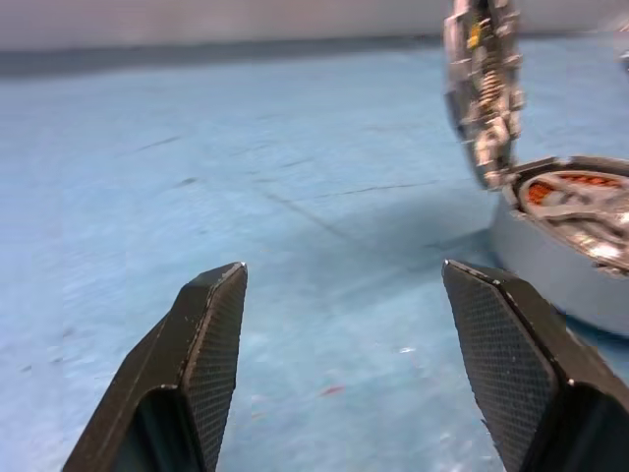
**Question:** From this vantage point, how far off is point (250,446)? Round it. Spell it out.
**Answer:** Four inches.

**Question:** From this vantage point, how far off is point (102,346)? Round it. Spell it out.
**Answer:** Five inches.

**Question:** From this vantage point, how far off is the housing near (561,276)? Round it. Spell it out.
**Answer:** Five inches.

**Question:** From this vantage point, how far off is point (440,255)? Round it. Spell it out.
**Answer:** Seven inches.

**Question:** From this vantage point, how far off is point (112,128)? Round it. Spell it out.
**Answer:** Eleven inches.

